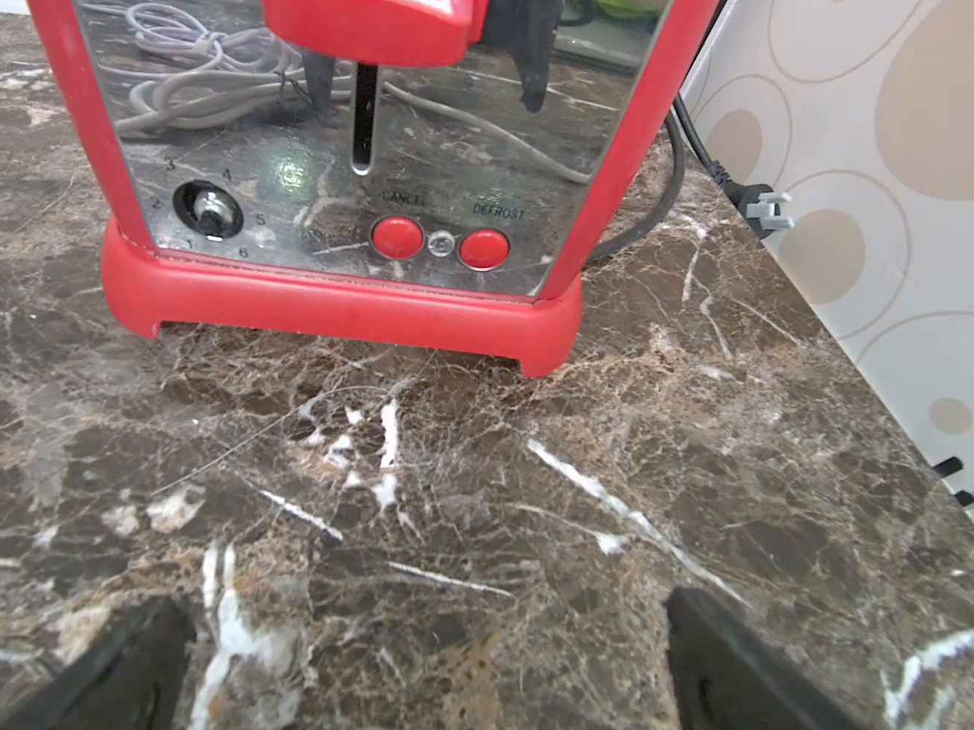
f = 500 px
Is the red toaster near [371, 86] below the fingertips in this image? No.
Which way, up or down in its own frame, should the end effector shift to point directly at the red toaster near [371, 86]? Go up.
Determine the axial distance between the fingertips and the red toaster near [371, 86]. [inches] 2.8in along the approach axis.
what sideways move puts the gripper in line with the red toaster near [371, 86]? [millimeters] 15mm left, roughly.
